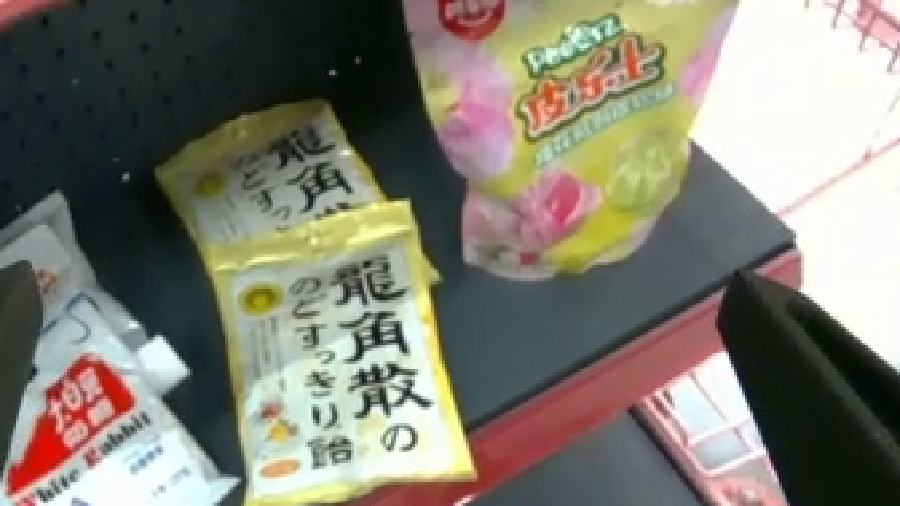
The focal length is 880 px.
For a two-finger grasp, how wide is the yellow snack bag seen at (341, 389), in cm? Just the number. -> 12.2
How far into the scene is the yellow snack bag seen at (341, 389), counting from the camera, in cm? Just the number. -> 50.3
